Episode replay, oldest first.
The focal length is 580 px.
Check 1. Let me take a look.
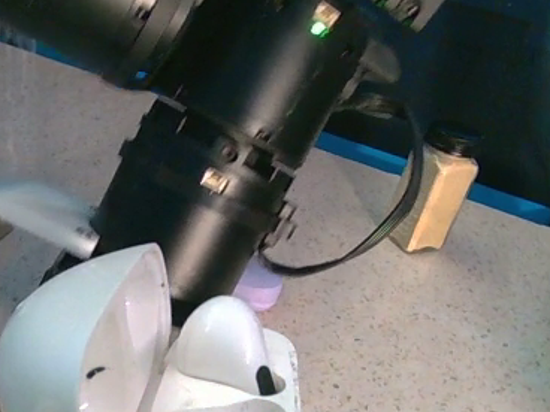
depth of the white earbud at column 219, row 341 8.0 centimetres
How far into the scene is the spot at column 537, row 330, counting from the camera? 45.4 centimetres
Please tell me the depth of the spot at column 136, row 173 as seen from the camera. 18.2 centimetres
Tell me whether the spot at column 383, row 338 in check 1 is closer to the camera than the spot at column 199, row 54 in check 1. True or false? false
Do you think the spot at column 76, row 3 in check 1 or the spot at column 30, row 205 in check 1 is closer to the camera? the spot at column 76, row 3 in check 1
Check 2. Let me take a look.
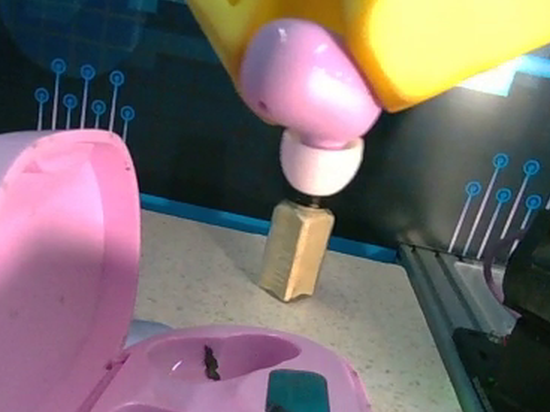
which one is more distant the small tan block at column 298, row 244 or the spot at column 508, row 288 the small tan block at column 298, row 244
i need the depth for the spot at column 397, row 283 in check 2 62.8 centimetres
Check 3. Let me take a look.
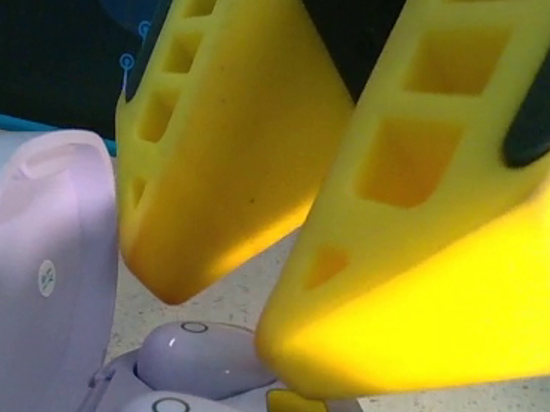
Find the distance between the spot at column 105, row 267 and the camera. 9.3 centimetres
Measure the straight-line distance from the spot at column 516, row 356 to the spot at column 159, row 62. 7.6 centimetres
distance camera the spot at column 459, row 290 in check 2 64.5 centimetres
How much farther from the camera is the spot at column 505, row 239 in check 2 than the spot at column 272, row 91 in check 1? 56.1 centimetres
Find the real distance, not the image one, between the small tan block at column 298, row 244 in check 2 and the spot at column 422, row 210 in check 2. 28.1 centimetres
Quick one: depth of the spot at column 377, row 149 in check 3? 6.9 centimetres
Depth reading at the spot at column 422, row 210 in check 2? 73.7 centimetres
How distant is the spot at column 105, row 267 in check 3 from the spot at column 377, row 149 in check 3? 4.9 centimetres
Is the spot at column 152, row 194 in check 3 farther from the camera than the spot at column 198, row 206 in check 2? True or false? false
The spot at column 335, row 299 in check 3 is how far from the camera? 6.2 centimetres
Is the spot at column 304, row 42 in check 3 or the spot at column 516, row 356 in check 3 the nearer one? the spot at column 516, row 356 in check 3
